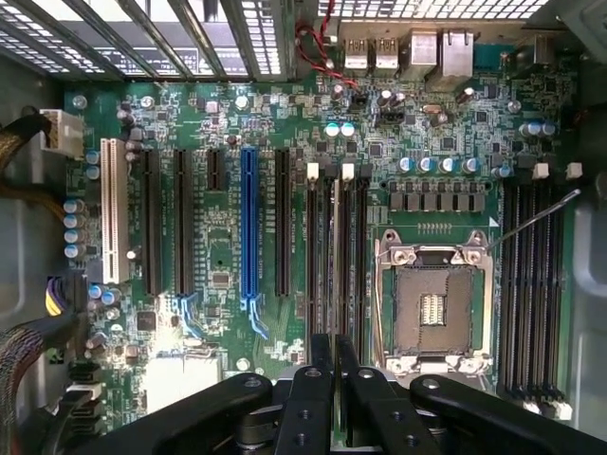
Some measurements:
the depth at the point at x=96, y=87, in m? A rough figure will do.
roughly 0.23 m
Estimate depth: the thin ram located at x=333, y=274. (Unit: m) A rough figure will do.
roughly 0.23 m
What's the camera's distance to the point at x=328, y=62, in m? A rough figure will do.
roughly 0.22 m
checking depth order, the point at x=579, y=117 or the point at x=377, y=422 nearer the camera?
the point at x=377, y=422
